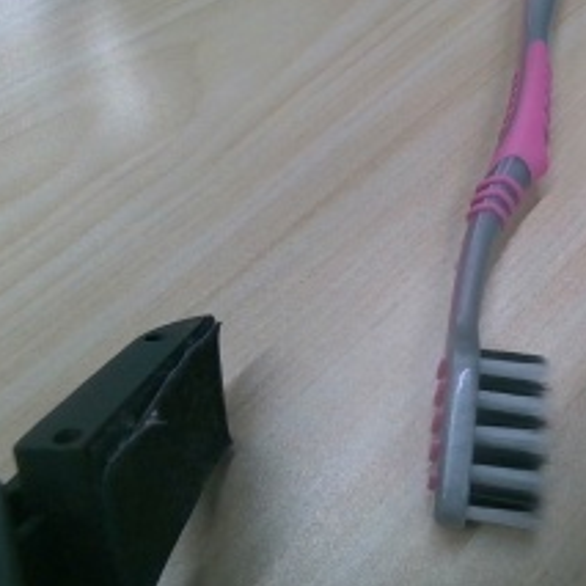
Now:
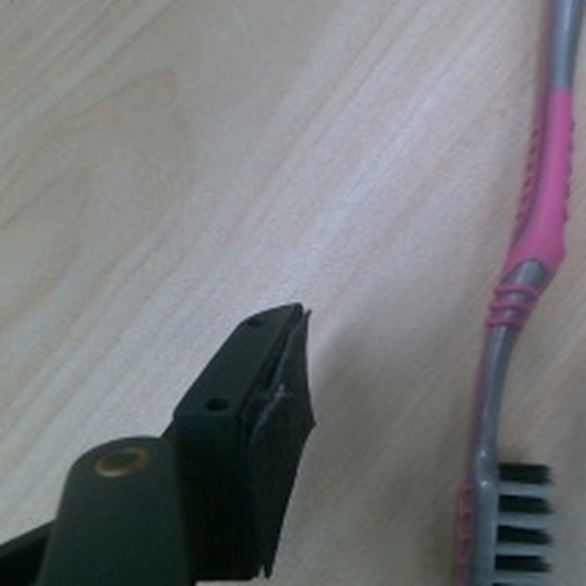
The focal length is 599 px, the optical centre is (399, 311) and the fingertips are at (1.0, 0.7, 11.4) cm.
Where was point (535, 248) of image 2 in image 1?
[516, 149]
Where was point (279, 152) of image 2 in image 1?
[277, 100]
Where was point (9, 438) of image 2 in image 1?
out of view
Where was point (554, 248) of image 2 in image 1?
[537, 154]
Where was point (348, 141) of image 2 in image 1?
[340, 96]
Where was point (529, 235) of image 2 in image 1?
[509, 140]
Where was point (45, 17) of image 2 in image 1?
[97, 9]
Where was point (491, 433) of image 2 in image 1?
[470, 305]
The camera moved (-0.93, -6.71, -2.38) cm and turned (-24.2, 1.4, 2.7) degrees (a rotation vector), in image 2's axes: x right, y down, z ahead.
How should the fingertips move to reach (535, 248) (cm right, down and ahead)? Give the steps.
Same point in image 1: (516, 149)
Lens distortion: small
With the camera's turn undone = (516, 149) rotated by (24.2, -1.4, -2.7) degrees = (511, -185)
Parallax in y = -185 - 248 = -433 px
Pixels from centre = -185 - 311 = -496 px
Depth = (focal length * move down - pixels from centre * move ahead) / parallax = (599 * (-6.71) - (-496) * (-2.38)) / (-433) = (-4019.29 - 1180.48) / (-433) = -5199.77 / (-433) = 12.0 cm
Right of the camera = (x - centre x) * depth / focal length = (535 - 399) * 12.0 / 599 = 2.7 cm
Down from the camera = (y - centre y) * depth / focal length = (248 - 311) * 12.0 / 599 = -1.3 cm
From the fingertips = (right, down, depth) - fingertips = (2.7, -1.3, 12.0) - (1.0, 0.7, 11.4) = (1.7, -2.0, 0.6) cm
Between the fingers? maybe
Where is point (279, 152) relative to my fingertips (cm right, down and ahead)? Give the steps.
Same point in image 1: (277, 100)
Lens distortion: small
With the camera's turn undone = (277, 100) rotated by (24.2, -1.4, -2.7) degrees = (202, -253)
Parallax in y = -253 - 152 = -405 px
Pixels from centre = -253 - 311 = -564 px
Depth = (focal length * move down - pixels from centre * move ahead) / parallax = (599 * (-6.71) - (-564) * (-2.38)) / (-405) = (-4019.29 - 1342.32) / (-405) = -5361.61 / (-405) = 13.2 cm
Right of the camera = (x - centre x) * depth / focal length = (279 - 399) * 13.2 / 599 = -2.6 cm
Down from the camera = (y - centre y) * depth / focal length = (152 - 311) * 13.2 / 599 = -3.5 cm
From the fingertips = (right, down, depth) - fingertips = (-2.6, -3.5, 13.2) - (1.0, 0.7, 11.4) = (-3.6, -4.2, 1.8) cm
Between the fingers? no
